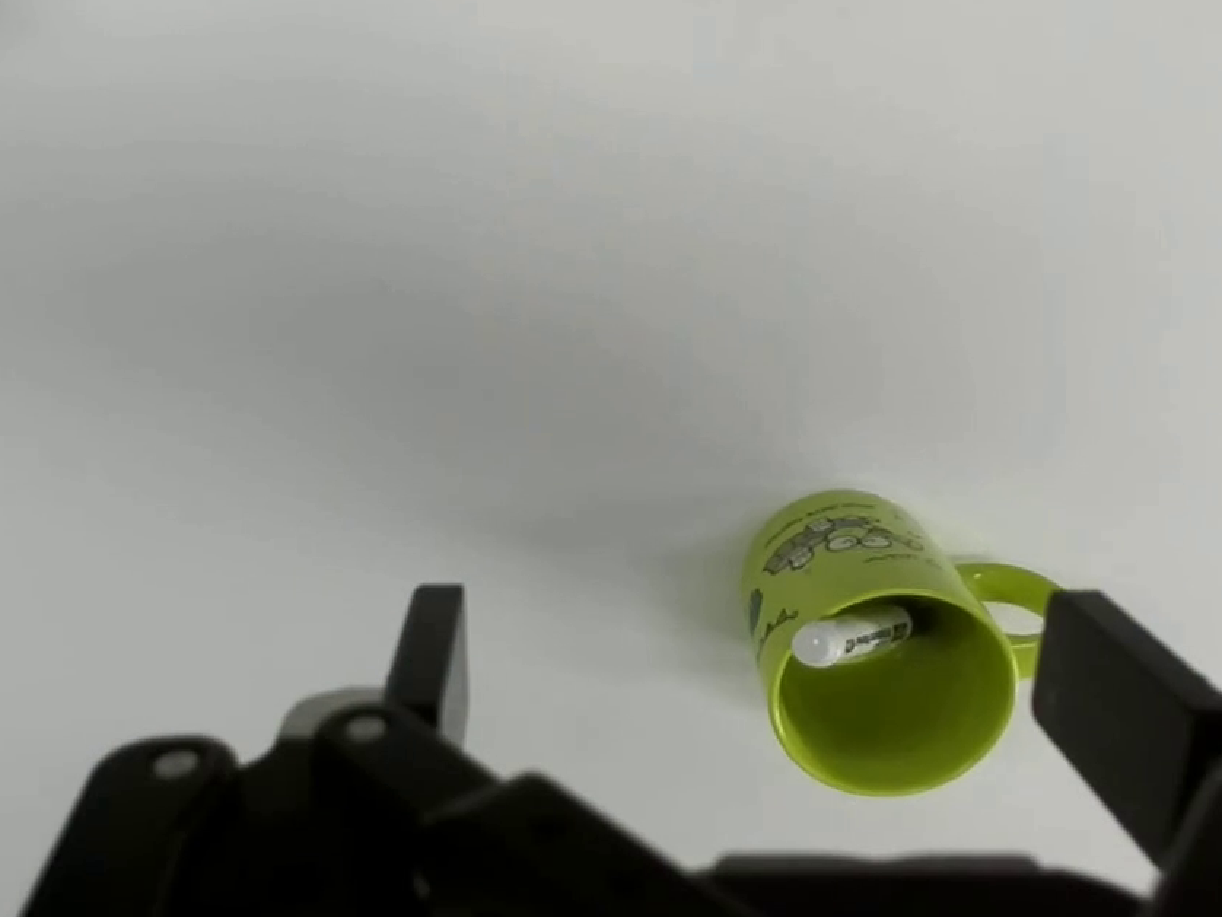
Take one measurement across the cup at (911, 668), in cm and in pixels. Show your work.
Real size ~ 10.8 cm
Opposite edges: (742, 585), (1010, 717)
Apparent size = sqrt((1010 - 742)**2 + (717 - 585)**2) = 299 px
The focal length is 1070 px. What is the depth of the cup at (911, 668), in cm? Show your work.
Distance from the camera = focal length * real size / apparent size = 1070 * 10.8 / 299 = 38.6 cm
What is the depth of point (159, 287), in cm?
42.9
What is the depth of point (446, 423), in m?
0.443
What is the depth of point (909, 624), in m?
0.415
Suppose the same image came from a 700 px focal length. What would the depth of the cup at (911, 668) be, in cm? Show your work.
Distance from the camera = focal length * real size / apparent size = 700 * 10.8 / 299 = 25.3 cm
